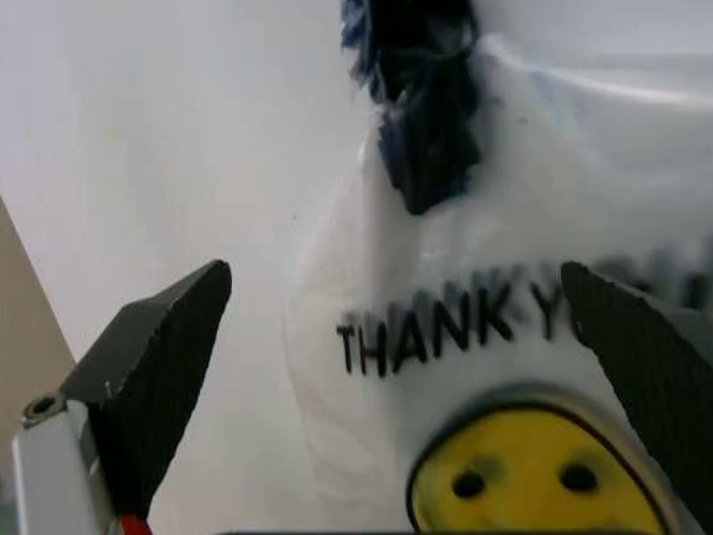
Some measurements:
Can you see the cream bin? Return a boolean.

False

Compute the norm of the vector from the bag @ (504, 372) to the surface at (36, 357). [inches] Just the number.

77

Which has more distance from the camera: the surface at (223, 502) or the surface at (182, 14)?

surface at (223, 502)

